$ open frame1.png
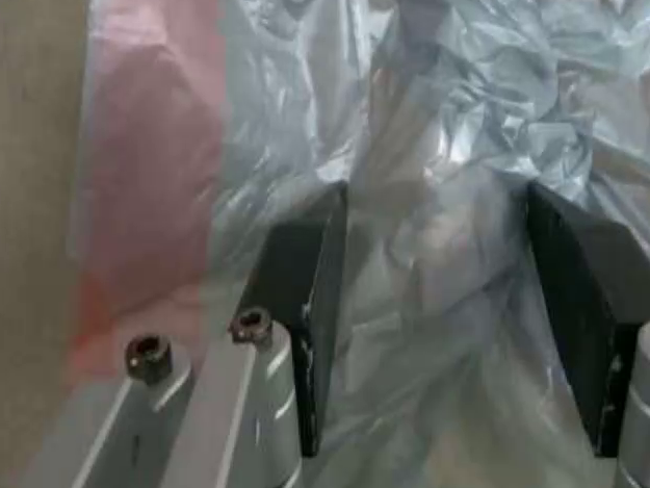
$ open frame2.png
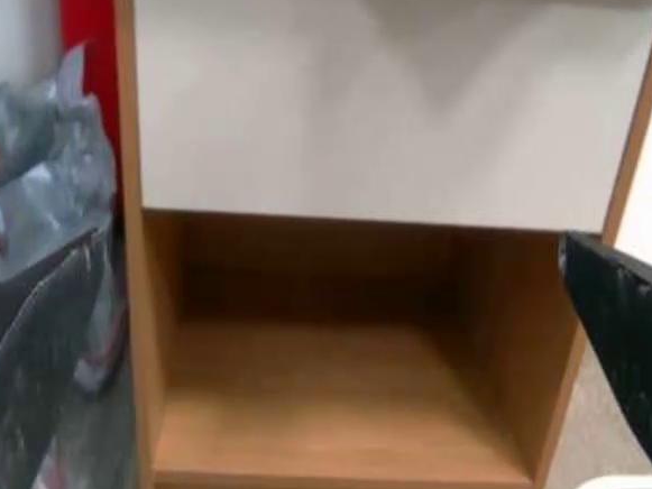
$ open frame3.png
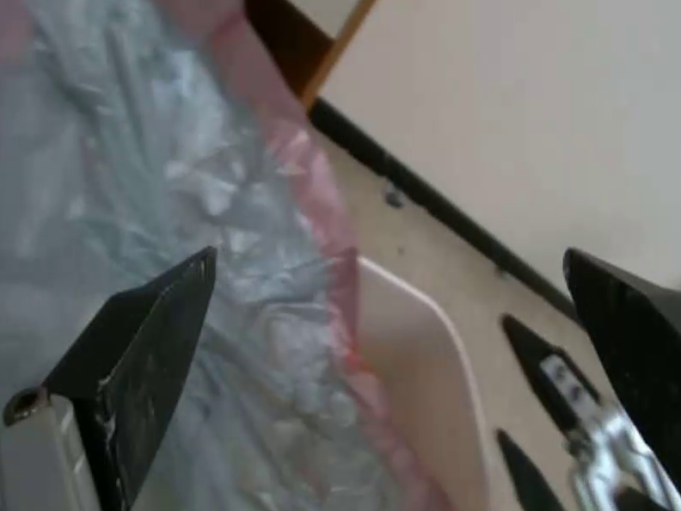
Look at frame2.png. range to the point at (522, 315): 59.2 cm
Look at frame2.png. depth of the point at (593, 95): 41.1 cm
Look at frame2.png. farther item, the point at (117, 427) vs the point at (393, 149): the point at (117, 427)
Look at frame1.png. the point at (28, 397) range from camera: 35.3 cm
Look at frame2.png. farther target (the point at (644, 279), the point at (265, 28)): the point at (265, 28)
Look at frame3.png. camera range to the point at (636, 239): 122.0 cm
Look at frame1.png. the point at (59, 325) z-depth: 36.6 cm
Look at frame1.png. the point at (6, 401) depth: 35.1 cm
